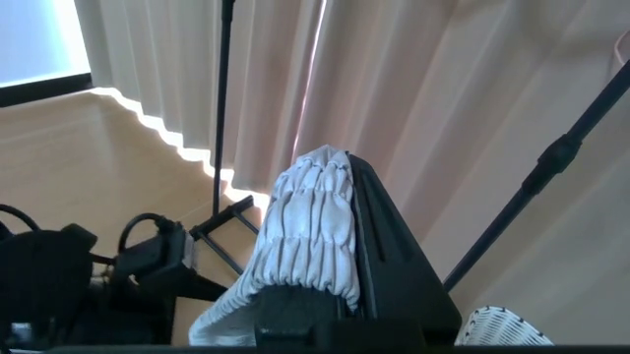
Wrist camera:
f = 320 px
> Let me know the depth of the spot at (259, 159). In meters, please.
1.103 m
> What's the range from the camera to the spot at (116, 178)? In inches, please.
50.1 in
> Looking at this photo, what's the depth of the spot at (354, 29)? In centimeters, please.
73.9 cm
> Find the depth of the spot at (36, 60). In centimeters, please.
146.5 cm
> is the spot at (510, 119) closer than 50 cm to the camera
no
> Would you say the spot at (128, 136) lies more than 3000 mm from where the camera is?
no
